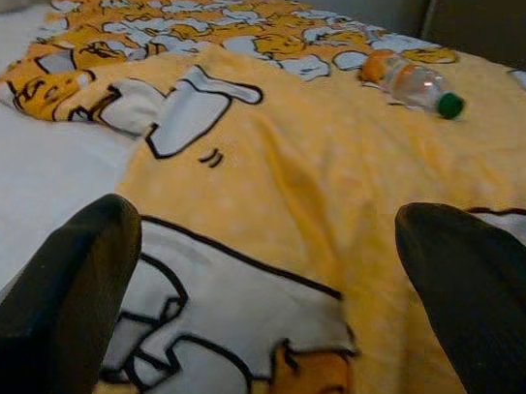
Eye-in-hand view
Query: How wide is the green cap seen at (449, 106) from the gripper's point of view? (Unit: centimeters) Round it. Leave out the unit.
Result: 3
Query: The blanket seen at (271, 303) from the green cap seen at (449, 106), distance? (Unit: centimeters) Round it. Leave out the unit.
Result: 33
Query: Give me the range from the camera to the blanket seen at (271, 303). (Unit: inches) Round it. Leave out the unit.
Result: 12
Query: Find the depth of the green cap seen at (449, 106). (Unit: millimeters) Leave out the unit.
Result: 459
